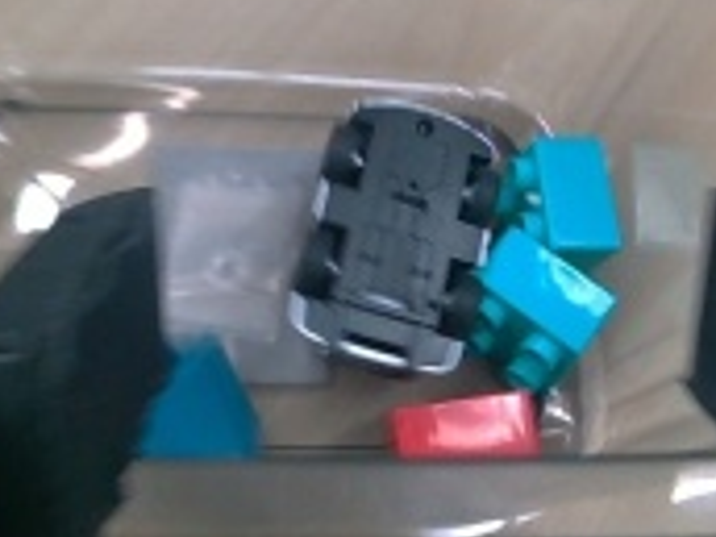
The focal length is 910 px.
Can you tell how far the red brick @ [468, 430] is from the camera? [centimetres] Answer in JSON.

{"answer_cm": 20.6}

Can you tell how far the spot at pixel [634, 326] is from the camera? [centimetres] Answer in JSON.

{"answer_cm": 25.8}

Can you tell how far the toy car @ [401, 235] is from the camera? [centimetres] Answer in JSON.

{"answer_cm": 21.5}

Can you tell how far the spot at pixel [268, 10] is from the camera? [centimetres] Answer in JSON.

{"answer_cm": 28.8}

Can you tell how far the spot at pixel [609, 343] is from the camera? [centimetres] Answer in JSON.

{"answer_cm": 25.5}

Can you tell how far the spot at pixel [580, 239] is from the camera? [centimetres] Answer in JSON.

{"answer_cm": 22.9}

